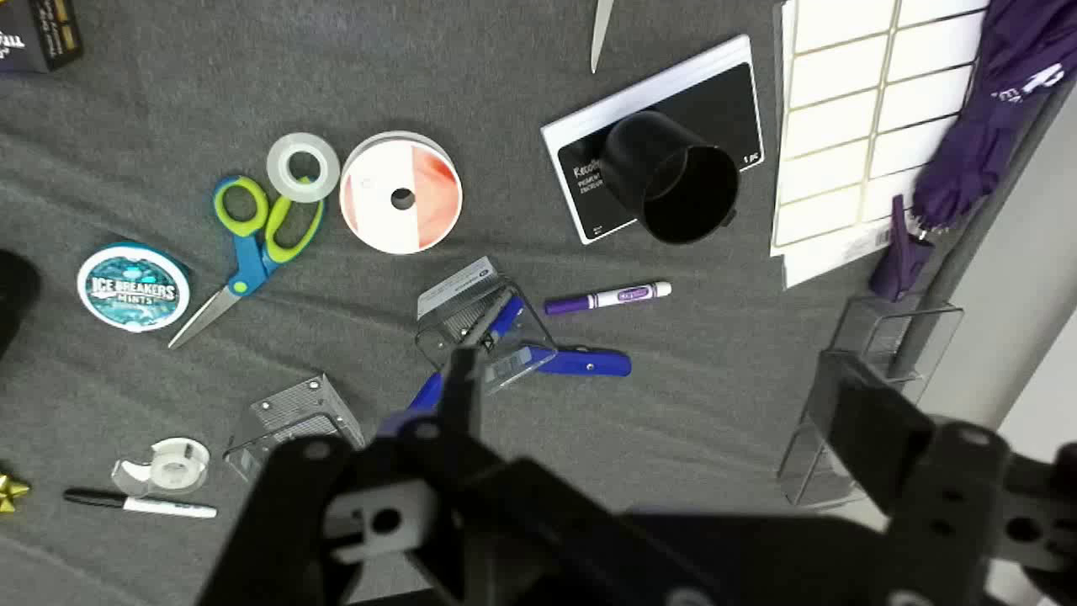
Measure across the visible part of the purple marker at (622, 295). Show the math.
Physical span ≈ 14.1 cm
Edges: (544, 309), (670, 287)
Span in pixels = √((670 - 544)² + (309 - 287)²) = 128 px
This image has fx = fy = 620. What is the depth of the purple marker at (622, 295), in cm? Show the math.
Distance from the camera = focal length × physical span / span in pixels = 620 × 14.1 / 128 = 68.3 cm
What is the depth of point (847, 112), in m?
0.613
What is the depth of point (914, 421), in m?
0.126
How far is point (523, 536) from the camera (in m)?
0.083
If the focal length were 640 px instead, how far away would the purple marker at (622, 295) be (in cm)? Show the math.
Distance from the camera = focal length × physical span / span in pixels = 640 × 14.1 / 128 = 70.5 cm
